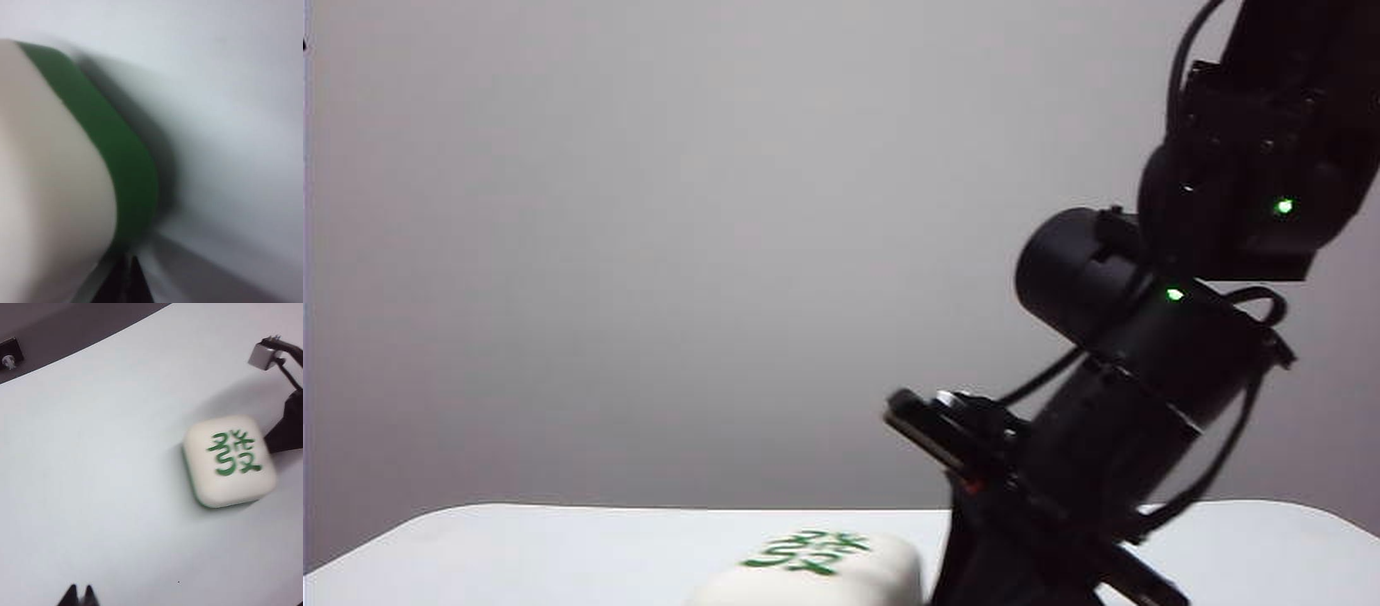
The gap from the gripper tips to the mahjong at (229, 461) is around 30.1 cm.
